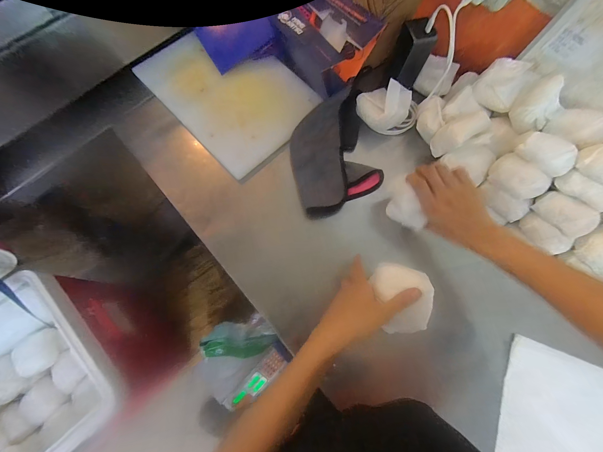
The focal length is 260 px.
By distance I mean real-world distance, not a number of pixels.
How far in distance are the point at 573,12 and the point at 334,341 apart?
1.957 ft

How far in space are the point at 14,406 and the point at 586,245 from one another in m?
1.121

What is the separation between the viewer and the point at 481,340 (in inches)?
17.65

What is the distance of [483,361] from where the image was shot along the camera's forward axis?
438 mm

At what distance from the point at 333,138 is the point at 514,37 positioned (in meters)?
0.379

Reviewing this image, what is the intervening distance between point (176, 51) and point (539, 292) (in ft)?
2.473

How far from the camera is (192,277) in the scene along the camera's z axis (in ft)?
2.749

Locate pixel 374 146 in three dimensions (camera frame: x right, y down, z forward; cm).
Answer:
(16.2, -17.6, 57.2)

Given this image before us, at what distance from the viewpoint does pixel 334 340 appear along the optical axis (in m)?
0.292

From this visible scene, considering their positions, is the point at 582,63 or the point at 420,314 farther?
the point at 582,63

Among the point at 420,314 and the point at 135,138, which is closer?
the point at 420,314

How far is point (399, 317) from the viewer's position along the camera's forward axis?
322 mm

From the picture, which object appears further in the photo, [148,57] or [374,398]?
[148,57]

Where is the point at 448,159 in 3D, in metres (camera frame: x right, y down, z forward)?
(0.264, -0.118, 0.464)

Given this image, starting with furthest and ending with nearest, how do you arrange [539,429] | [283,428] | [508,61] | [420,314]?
[508,61] > [539,429] > [420,314] > [283,428]

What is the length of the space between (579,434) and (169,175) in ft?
2.521

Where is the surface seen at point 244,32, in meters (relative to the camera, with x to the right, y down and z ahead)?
(-0.117, -0.399, 0.535)

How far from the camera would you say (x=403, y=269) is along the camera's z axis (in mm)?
356

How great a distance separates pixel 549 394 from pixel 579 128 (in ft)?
1.392

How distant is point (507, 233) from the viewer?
0.355 metres

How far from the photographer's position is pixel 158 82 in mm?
538

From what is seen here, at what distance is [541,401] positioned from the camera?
41.2cm

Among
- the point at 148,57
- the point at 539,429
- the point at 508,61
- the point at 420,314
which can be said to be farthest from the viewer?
the point at 148,57
